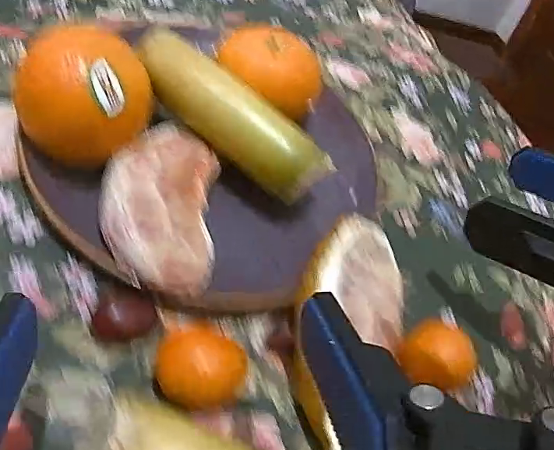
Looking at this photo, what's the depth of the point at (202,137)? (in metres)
Approximately 0.233 metres.

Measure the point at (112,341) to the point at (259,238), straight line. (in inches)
Approximately 3.5 inches.

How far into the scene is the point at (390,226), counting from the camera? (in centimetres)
Approximately 26.5 centimetres.

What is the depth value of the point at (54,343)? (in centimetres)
Approximately 16.4 centimetres.

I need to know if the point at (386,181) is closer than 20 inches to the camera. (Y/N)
Y.

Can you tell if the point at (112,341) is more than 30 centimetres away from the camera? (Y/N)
N.

